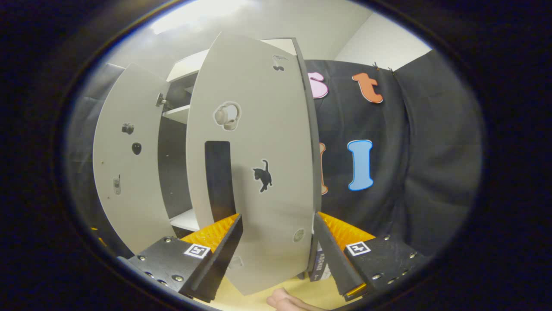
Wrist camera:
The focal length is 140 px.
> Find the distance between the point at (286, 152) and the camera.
About 27.8cm.
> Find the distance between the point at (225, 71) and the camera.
About 20.5cm.
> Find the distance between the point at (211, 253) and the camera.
About 6.3cm.
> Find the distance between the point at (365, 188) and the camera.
About 69.2cm.
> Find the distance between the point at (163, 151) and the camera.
About 39.1cm.
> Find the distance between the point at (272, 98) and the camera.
About 26.4cm.
